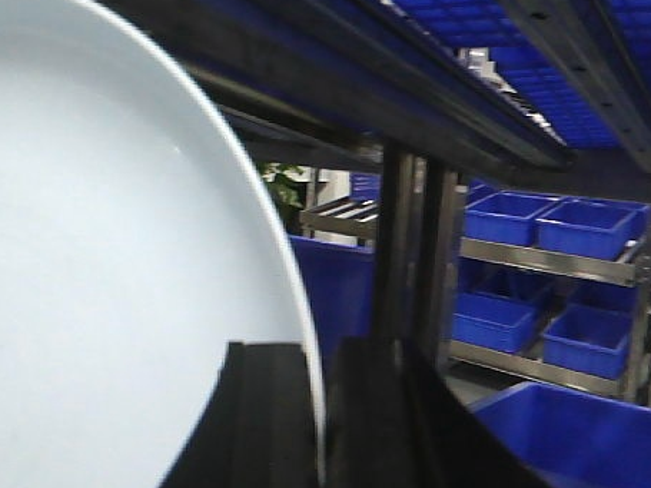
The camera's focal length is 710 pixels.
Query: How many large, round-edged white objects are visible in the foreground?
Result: There is one such object in the foreground.
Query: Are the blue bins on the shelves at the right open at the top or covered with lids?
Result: Open at the top
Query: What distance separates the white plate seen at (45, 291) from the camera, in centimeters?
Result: ~15.3 centimeters.
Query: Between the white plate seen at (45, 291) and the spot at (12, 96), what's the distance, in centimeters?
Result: ~4.2 centimeters.
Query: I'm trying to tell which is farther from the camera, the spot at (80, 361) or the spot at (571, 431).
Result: The spot at (571, 431).
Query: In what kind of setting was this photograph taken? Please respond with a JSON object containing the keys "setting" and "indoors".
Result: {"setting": "storage area with metal shelving", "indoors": true}
